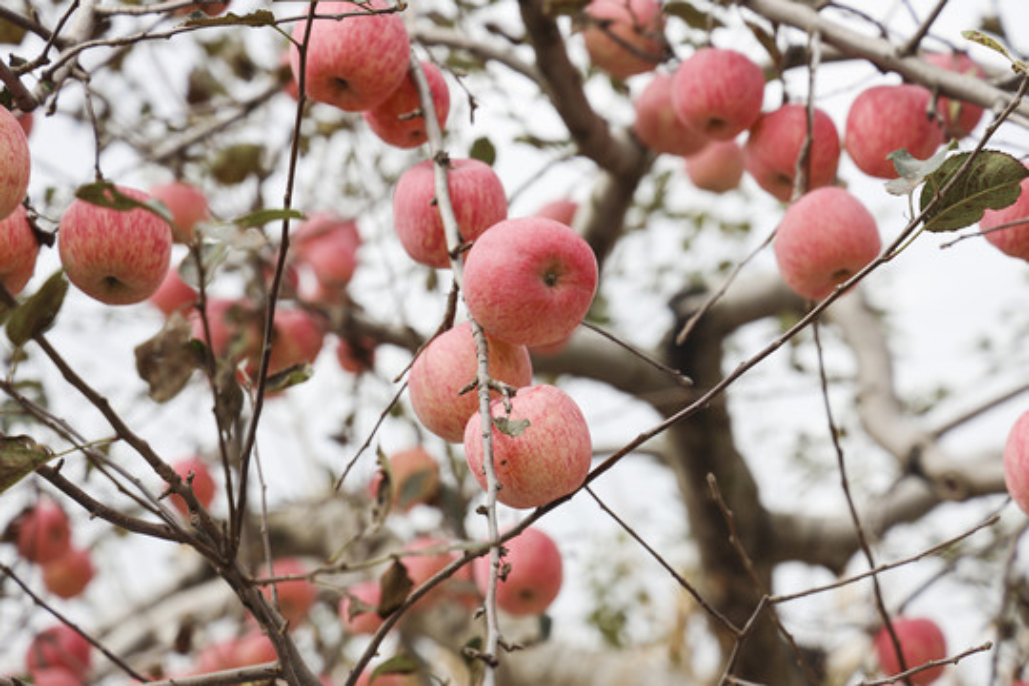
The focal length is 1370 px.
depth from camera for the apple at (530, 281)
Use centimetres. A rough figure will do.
82 cm

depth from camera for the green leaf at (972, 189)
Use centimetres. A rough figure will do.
80 cm

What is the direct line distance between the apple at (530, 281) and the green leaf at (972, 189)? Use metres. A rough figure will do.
0.26 m

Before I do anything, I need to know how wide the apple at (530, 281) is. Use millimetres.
81 mm

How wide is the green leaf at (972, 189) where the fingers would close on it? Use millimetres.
39 mm

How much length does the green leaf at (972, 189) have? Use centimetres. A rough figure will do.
6 cm

